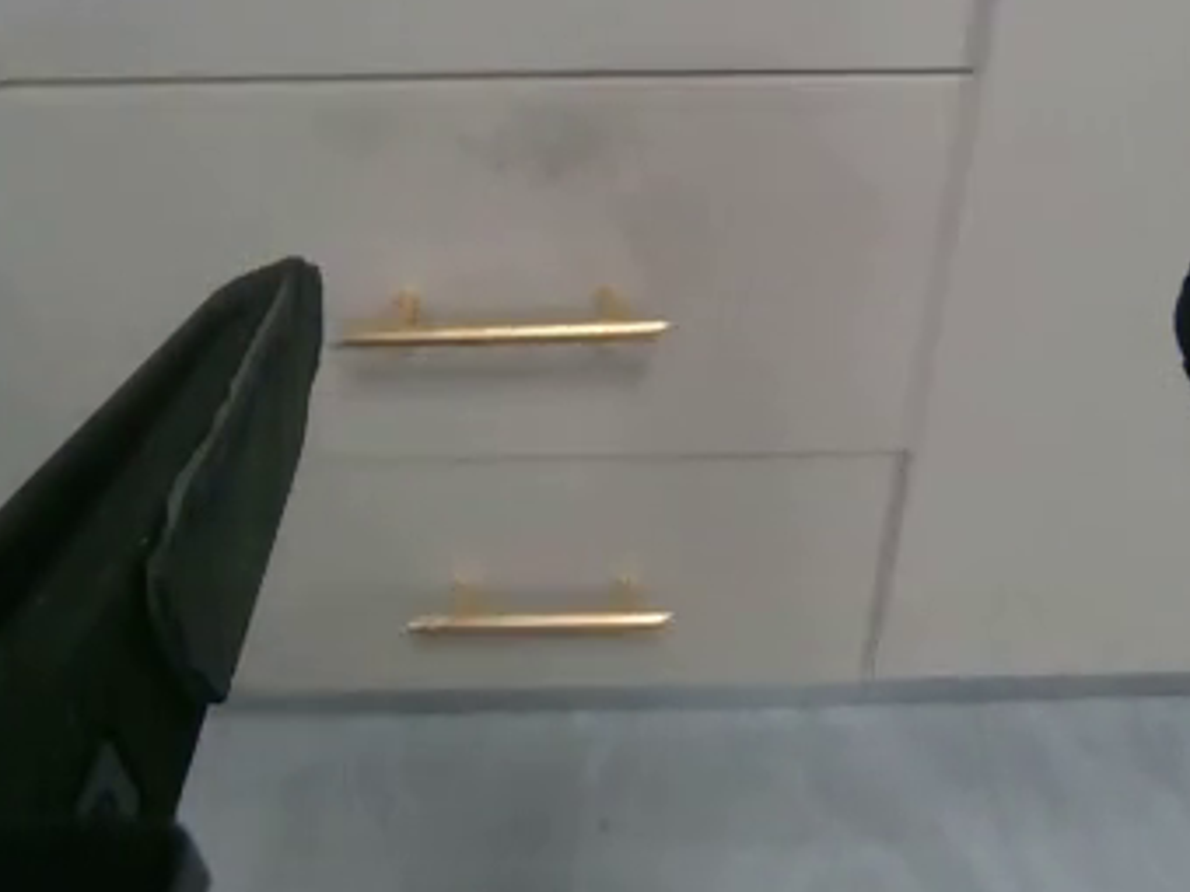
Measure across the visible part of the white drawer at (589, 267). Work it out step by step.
Physical size ~ 39.0 cm
Opposite edges: (2, 273), (929, 265)
Size in pixels = sqrt((929 - 2)**2 + (273 - 265)**2) = 927 px
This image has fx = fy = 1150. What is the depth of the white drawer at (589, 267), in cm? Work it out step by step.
Depth = focal length * physical size / size in pixels = 1150 * 39.0 / 927 = 48.4 cm
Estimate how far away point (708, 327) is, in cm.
50.5
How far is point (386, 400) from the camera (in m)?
0.525
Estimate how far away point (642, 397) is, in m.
0.532
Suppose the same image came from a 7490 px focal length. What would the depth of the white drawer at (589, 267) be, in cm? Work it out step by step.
Depth = focal length * physical size / size in pixels = 7490 * 39.0 / 927 = 315.1 cm
